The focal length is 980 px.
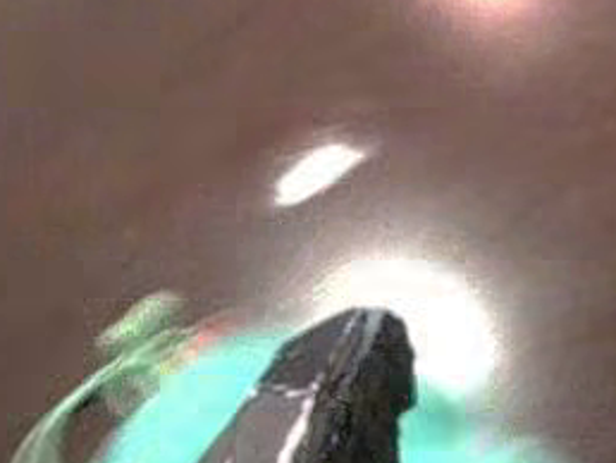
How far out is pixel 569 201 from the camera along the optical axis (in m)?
0.265

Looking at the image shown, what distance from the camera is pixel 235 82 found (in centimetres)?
33.7

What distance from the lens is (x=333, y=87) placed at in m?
0.322

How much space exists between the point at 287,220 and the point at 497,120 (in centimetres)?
7.1

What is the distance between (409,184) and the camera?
0.934 feet

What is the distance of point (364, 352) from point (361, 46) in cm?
24.8

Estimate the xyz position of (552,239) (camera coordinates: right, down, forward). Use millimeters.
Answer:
(67, 2, 258)

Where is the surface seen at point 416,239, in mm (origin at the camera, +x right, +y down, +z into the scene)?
(31, 2, 271)

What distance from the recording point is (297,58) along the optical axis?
1.102ft

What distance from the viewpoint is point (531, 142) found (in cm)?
28.3

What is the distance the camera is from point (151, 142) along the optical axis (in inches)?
12.90

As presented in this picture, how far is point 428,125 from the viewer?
0.298m

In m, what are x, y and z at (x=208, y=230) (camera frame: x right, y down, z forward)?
(-0.028, -0.001, 0.295)

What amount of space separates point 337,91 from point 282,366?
0.233 m

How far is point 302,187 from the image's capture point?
0.970 ft
